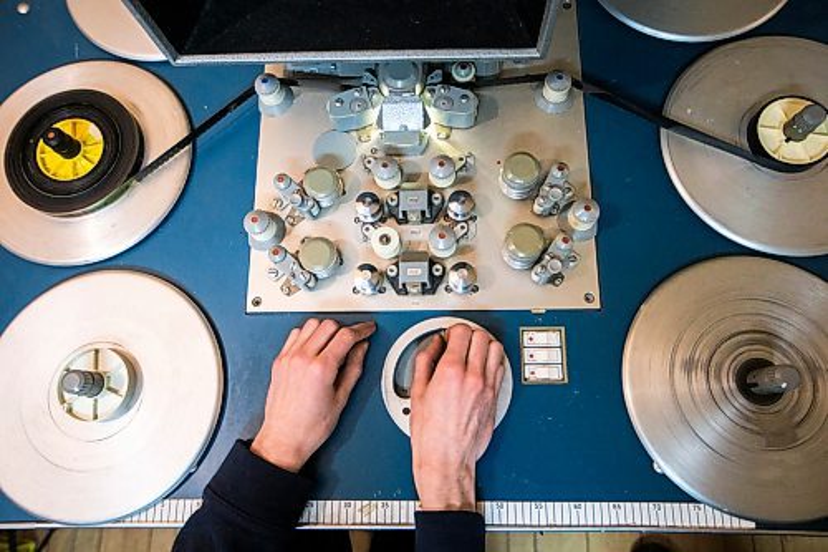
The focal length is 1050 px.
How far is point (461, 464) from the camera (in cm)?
112.9
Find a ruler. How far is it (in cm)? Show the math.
Pixel: (494, 514)
Edges: (111, 524), (752, 524)
Apparent size = 752 - 111 = 641 px
True size: about 69.8 cm
Depth = focal length * true size / apparent size = 1050 * 69.8 / 641 = 114.3 cm
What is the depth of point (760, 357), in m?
1.140
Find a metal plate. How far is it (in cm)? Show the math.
Pixel: (494, 208)
Edges: (252, 254), (587, 164)
Apparent size = sqrt((587 - 252)^2 + (254 - 164)^2) = 347 px
True size: about 41.3 cm
Depth = focal length * true size / apparent size = 1050 * 41.3 / 347 = 125.0 cm
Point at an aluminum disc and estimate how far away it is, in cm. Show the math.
Pixel: (406, 358)
Edges: (383, 368), (510, 373)
Apparent size = sqrt((510 - 383)^2 + (373 - 368)^2) = 127 px
True size: about 14.5 cm
Depth = focal length * true size / apparent size = 1050 * 14.5 / 127 = 119.9 cm
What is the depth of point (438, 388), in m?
1.141
